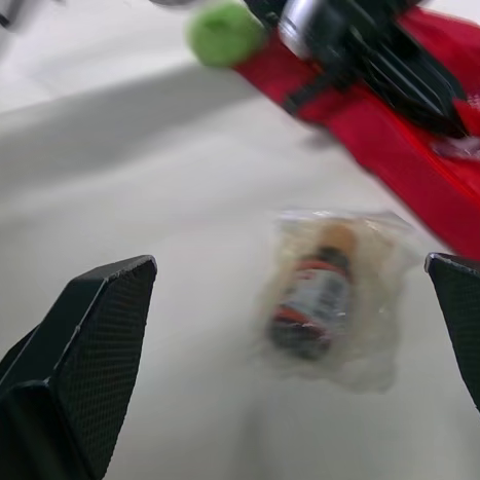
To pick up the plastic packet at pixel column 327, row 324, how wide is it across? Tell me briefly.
Best guess: 5.4 cm.
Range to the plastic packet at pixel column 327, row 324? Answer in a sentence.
I'd estimate 16.5 cm.
